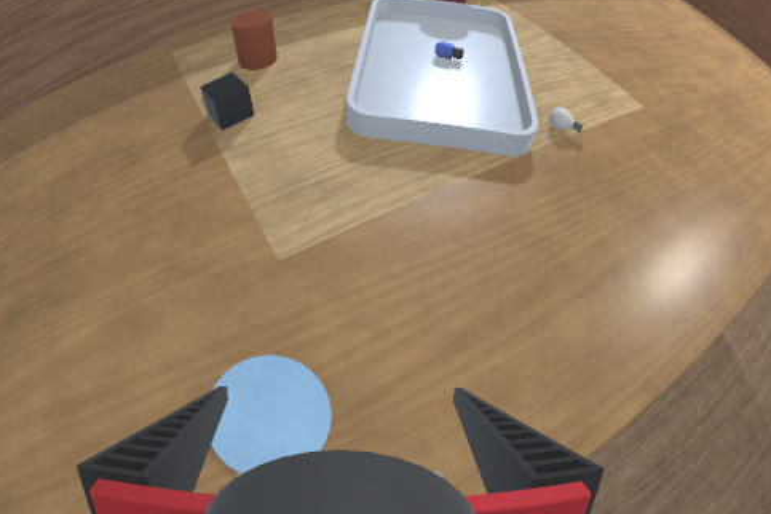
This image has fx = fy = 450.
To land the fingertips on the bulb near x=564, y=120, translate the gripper 25.0 cm right, 16.3 cm up and 32.0 cm forward.
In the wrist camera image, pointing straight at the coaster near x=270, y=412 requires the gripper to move down.
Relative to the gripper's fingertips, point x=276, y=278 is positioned 5.3 cm left, 0.2 cm up and 21.7 cm forward.
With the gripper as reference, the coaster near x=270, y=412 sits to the left.
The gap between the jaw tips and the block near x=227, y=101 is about 38.5 cm.
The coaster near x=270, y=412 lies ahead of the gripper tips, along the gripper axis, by 13.9 cm.
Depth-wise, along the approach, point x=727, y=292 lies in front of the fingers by 19.3 cm.
